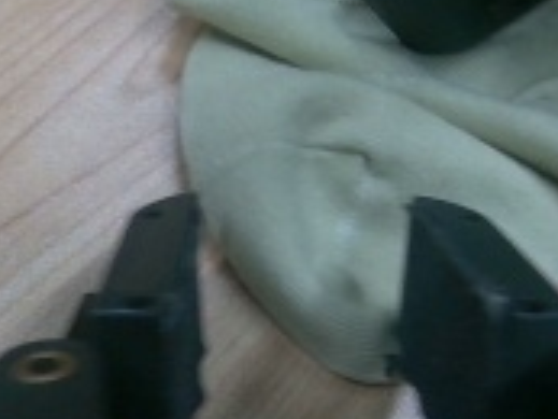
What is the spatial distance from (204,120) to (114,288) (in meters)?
0.056

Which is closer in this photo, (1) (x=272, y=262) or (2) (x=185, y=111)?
(1) (x=272, y=262)

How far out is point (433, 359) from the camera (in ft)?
0.273

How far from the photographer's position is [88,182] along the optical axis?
4.60 inches

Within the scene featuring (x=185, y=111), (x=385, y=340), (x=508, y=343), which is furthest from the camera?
(x=185, y=111)

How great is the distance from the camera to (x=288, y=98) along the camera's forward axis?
11.2 centimetres

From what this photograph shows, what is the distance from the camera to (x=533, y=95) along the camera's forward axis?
0.132 metres

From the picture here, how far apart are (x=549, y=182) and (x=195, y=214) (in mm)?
61

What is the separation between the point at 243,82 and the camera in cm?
12.7

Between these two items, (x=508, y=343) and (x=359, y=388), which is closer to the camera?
(x=508, y=343)

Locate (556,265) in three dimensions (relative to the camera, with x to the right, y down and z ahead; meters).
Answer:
(0.044, 0.009, 0.113)

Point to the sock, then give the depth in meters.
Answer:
(395,149), 0.109 meters

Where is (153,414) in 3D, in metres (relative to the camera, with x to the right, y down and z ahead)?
(-0.013, 0.021, 0.069)

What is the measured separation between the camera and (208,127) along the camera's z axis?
0.400 ft

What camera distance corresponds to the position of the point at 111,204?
116 mm

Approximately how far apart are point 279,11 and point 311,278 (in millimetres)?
53

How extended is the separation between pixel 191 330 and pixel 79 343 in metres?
0.015

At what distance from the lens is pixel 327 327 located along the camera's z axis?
0.345 feet
